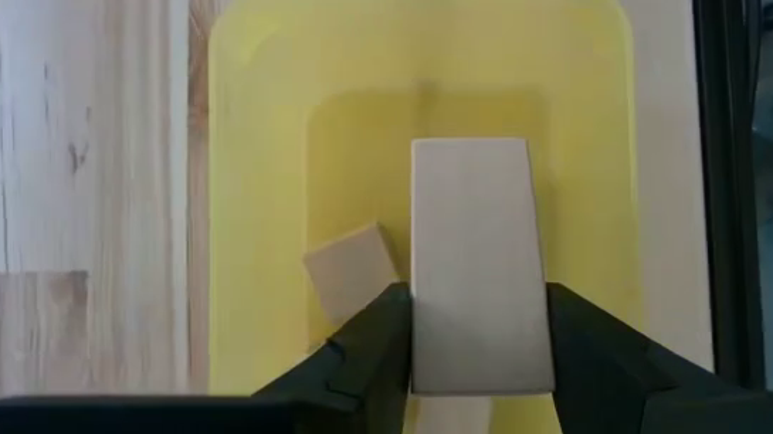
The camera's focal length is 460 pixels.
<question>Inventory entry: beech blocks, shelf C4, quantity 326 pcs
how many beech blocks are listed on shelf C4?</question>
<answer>326 pcs are listed.</answer>
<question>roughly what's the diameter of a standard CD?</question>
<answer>A standard CD is about 12 cm across.</answer>
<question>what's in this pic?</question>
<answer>A wrist camera view of black gripper fingers holding a pale rectangular block over a yellow tray with more pale blocks in it.</answer>
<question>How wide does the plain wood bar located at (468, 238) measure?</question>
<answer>0.028 meters</answer>
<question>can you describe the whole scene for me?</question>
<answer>A pale rectangular block sits between two black gripper fingers, above a yellow container. More light-coloured pieces lie in the container below. The surface to the left has a light wood-grain look, and there's a dark edge along the right.</answer>
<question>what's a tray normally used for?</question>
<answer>It's used to hold or carry items together.</answer>
